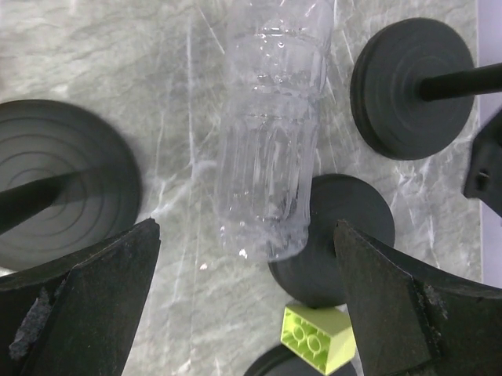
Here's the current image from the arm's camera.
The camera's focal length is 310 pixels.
- L/R offset to the green block from the tips (millimetres)?
- 52 millimetres to the right
- Tell me how far into the scene the green block sits, measured from the camera. Report lengths in millimetres.
- 230 millimetres
